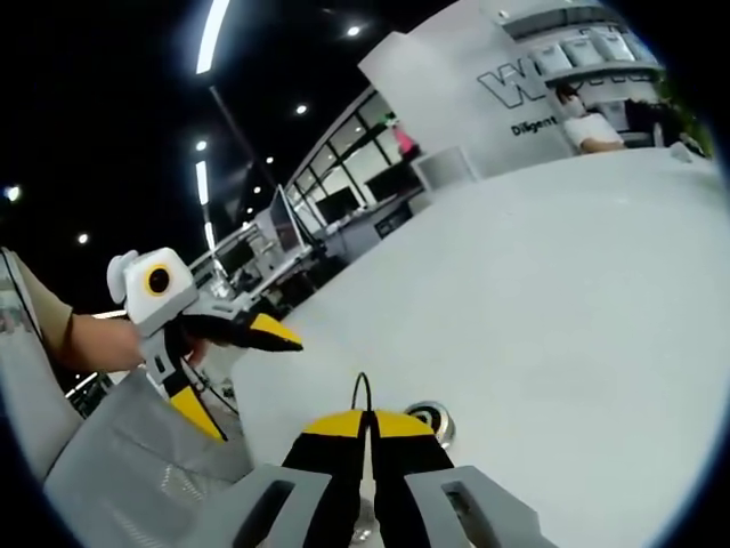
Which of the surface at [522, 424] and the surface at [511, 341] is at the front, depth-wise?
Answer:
surface at [522, 424]
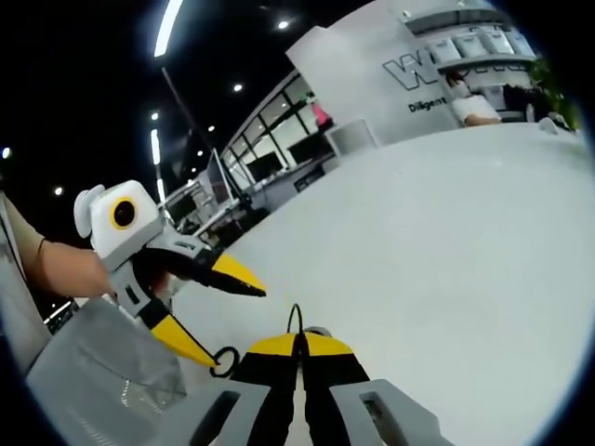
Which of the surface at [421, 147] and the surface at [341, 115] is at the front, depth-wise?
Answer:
surface at [421, 147]
